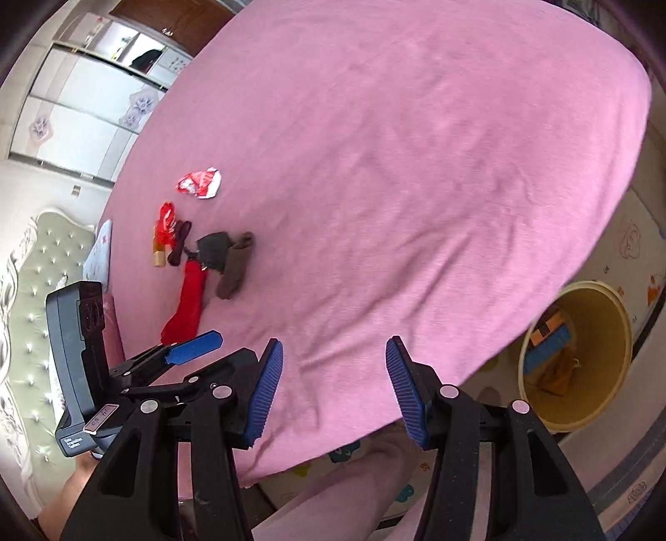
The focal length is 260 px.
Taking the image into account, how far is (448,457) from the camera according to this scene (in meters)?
0.05

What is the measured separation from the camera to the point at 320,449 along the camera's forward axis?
0.27m

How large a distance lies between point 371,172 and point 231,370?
0.23 metres

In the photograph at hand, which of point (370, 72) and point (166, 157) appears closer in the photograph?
point (370, 72)

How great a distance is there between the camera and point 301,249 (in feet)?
0.97

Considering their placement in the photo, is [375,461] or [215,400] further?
[375,461]

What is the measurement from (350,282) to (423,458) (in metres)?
0.71

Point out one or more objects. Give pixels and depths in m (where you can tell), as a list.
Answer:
- red cloth [187, 303]: 0.403 m
- yellow bin [620, 333]
- red-and-white wrapper [198, 183]: 0.411 m
- pink bed [416, 166]: 0.233 m

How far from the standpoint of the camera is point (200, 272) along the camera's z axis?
1.265 ft

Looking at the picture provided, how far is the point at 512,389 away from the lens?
0.54m

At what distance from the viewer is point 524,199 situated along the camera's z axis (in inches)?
6.77

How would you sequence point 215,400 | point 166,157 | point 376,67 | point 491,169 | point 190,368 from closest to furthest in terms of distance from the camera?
point 215,400, point 491,169, point 376,67, point 190,368, point 166,157

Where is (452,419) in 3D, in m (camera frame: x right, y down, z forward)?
(0.036, 0.042, 0.062)

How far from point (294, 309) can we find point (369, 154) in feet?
0.65

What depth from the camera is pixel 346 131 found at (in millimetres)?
287

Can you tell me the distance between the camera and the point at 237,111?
44.0cm

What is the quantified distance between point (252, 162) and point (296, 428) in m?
0.39

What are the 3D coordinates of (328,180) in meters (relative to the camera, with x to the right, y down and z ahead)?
(-0.004, -0.118, 0.290)
